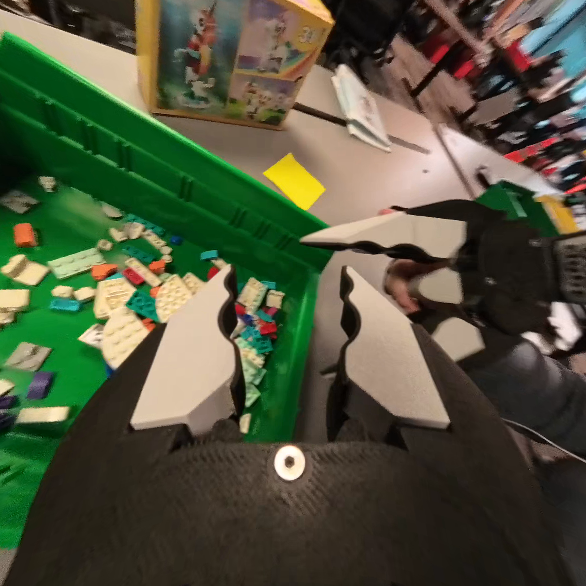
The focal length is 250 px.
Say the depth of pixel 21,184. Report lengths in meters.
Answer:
0.202 meters or so.
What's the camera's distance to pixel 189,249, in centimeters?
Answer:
Estimated at 25.3 centimeters.
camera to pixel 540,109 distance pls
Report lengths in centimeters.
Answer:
The depth is 330.1 centimeters.
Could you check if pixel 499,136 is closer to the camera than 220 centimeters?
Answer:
No.
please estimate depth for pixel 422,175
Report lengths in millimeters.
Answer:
Close to 624 millimeters.
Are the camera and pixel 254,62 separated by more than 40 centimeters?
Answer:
No.
